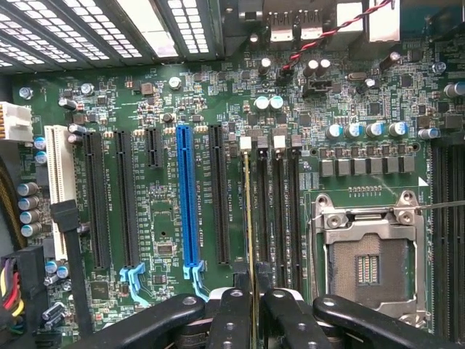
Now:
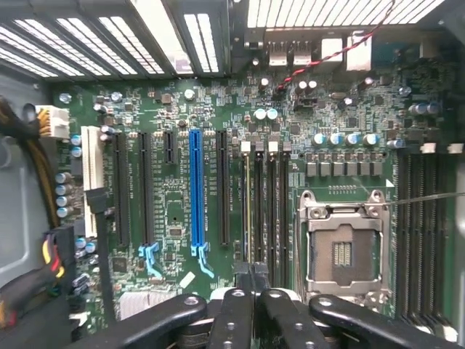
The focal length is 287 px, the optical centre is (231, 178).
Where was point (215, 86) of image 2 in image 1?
[206, 71]
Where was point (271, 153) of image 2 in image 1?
[277, 149]
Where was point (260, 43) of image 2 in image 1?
[259, 13]
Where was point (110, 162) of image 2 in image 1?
[83, 168]
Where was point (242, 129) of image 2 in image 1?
[240, 123]
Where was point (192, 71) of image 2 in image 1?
[176, 54]
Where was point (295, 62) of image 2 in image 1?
[303, 37]
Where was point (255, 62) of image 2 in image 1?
[253, 39]
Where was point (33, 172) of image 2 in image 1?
out of view
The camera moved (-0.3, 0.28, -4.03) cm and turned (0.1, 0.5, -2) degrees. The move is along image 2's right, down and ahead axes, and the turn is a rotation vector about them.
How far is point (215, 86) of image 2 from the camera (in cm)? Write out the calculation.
Match in image 1: (206, 71)
Lens distortion: small
Without the rotation = (206, 71) rotated by (-0.1, -0.5, 2) degrees = (207, 71)
Disparity in y = 71 - 86 = -15 px
Pixels from centre = 71 - 178 = -107 px
Depth = (focal length × move down - pixels from centre × move ahead) / disparity = (287 × 0.28 - (-107) × (-4.03)) / (-15) = (80.36 - 431.21) / (-15) = -350.85 / (-15) = 23.4 cm
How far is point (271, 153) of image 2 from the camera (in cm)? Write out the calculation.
Match in image 1: (277, 149)
Lens distortion: small
Without the rotation = (277, 149) rotated by (-0.1, -0.5, 2) degrees = (275, 151)
Disparity in x = 275 - 271 = 4 px, too small to triangulate
Depth by eye ≈ 21.5 cm
